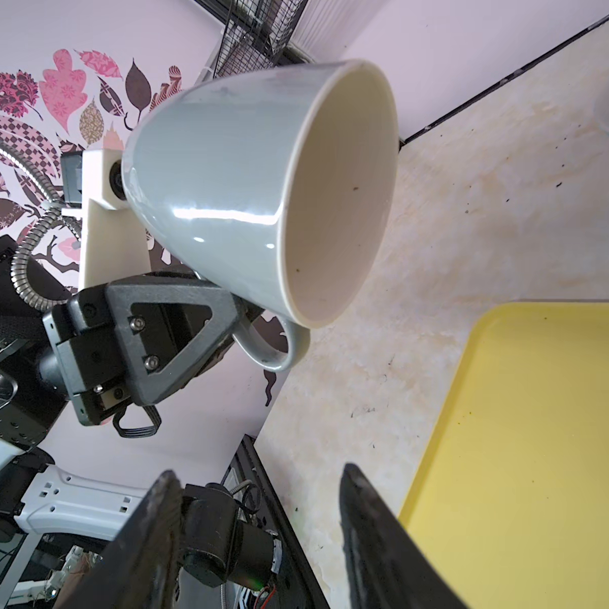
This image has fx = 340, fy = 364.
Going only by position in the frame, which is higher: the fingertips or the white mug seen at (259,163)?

the white mug seen at (259,163)

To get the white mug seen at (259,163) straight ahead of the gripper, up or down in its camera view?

up

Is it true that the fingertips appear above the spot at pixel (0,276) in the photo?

no

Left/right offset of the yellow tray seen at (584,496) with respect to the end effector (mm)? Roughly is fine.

right by 212

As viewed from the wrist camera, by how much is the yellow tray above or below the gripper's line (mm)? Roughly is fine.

down by 123

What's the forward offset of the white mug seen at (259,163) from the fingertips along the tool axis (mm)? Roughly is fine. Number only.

36

